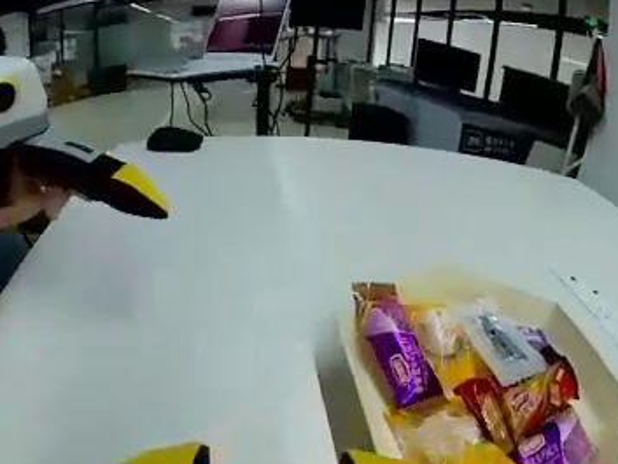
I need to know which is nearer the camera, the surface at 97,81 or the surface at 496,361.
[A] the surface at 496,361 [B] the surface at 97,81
A

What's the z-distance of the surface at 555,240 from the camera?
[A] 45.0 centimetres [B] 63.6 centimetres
A

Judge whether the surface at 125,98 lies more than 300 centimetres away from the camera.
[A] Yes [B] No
A

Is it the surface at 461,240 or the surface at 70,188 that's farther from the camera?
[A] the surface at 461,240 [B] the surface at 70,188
A

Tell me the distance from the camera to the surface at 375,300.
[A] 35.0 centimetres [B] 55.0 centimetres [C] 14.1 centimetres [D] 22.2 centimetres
D

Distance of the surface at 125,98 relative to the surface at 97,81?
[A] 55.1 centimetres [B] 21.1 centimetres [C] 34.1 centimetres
A

